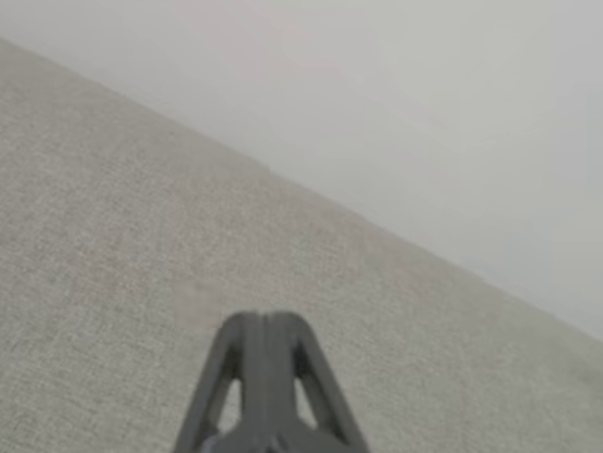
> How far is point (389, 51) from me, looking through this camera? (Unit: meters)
0.632m
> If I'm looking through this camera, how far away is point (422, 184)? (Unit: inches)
27.0in
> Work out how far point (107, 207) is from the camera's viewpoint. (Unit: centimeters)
35.4cm
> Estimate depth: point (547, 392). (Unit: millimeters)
406mm
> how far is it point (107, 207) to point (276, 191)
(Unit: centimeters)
13.5cm
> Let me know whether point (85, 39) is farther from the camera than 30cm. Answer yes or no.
yes
